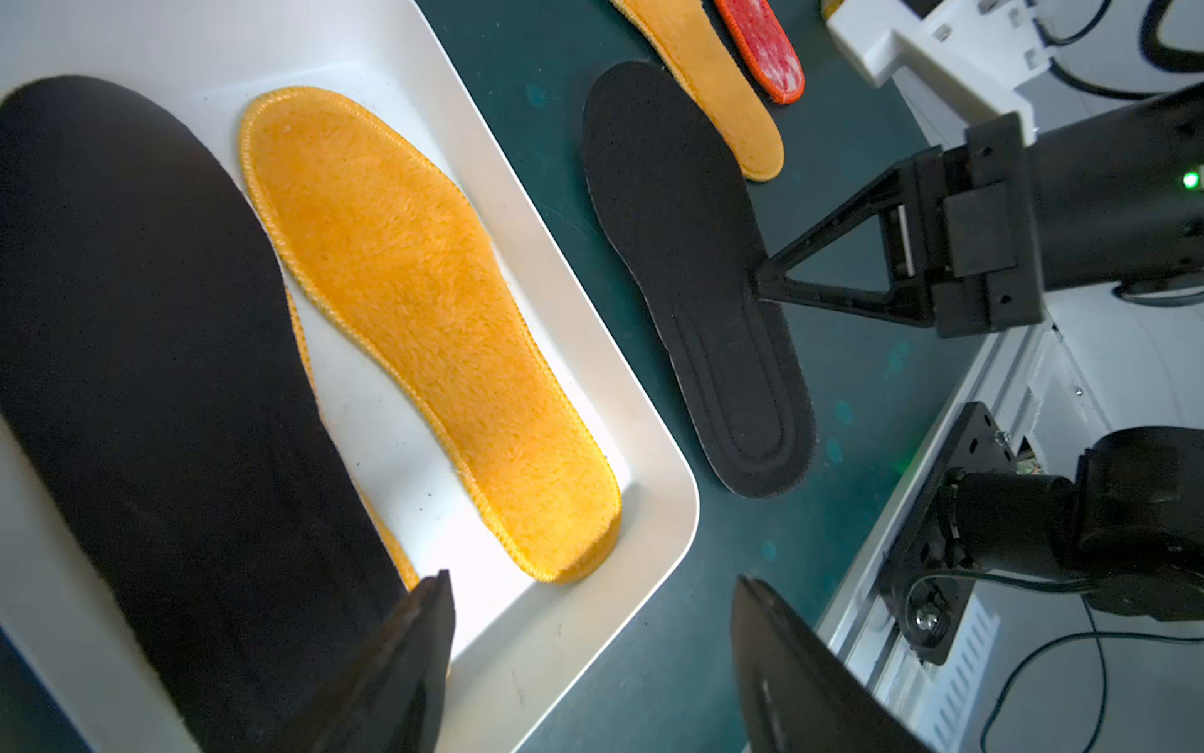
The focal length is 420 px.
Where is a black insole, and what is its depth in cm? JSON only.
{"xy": [662, 170], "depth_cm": 25.5}
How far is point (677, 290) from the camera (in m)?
0.242
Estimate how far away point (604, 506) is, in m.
0.201
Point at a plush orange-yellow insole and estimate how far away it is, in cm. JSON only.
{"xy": [378, 233], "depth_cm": 17.7}
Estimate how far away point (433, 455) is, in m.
0.179
